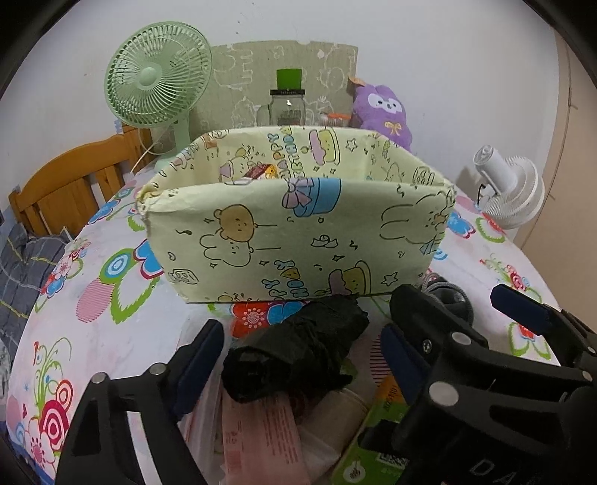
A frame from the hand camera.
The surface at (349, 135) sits 22.0 centimetres from the camera.
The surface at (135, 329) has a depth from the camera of 14.5 centimetres.
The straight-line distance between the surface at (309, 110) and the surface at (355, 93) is 12.8 centimetres.
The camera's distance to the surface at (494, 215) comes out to 52.0 centimetres.
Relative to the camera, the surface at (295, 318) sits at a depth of 13.7 centimetres.
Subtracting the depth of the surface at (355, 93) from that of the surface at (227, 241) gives -33.0 centimetres.
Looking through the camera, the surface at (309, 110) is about 49.7 centimetres away.
